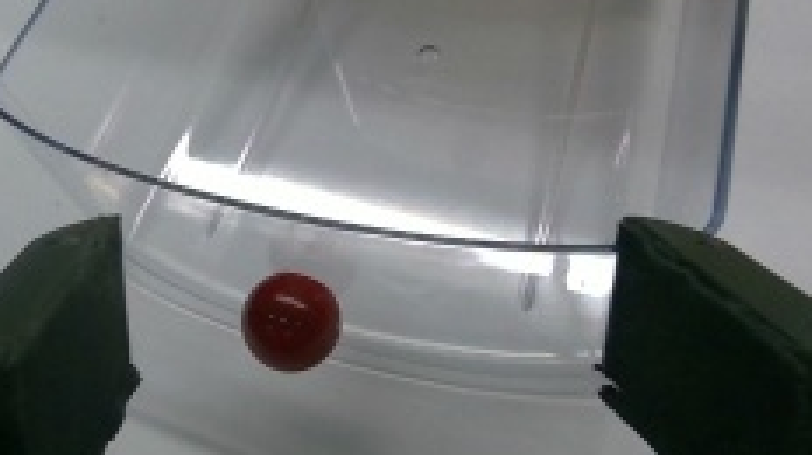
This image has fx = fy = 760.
How wide do my fingers need to spread to hold the red knob? Answer in a sentence.
=> Edge to edge, the red knob spans 0.6 inches.
Compute the depth of the red knob in camera coordinates. Answer in a sentence.
=> In camera coordinates, the red knob has a depth of 4.9 inches.
